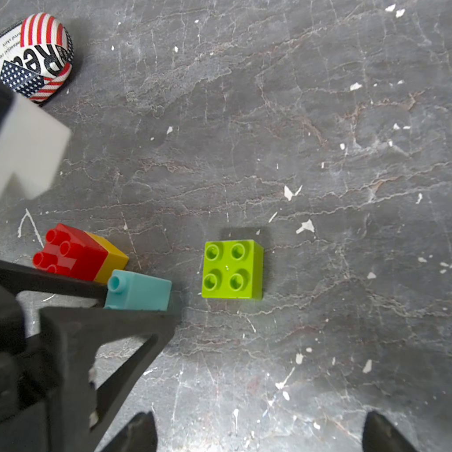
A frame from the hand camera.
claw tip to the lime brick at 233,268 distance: 8.8 centimetres
